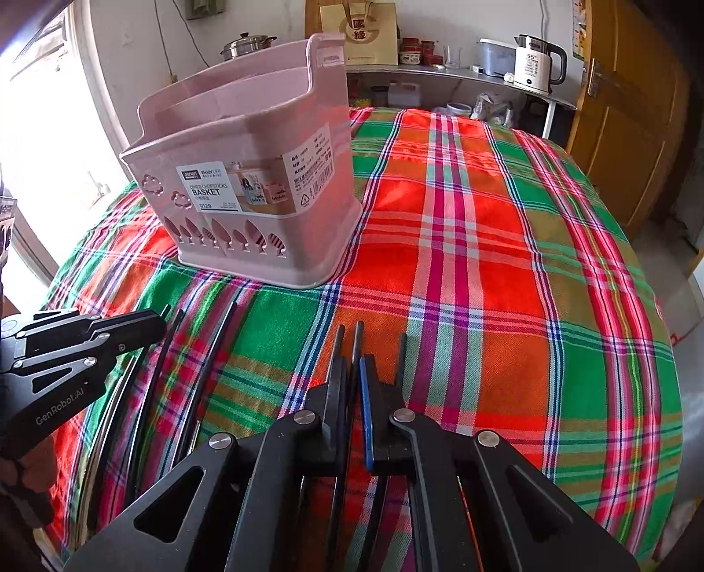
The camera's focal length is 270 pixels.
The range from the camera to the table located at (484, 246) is 174 millimetres.
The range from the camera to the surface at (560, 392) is 107 millimetres.
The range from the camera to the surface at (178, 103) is 123 millimetres.
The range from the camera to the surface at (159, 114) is 130 millimetres.
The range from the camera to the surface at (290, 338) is 148 millimetres.
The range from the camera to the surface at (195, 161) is 109 millimetres.
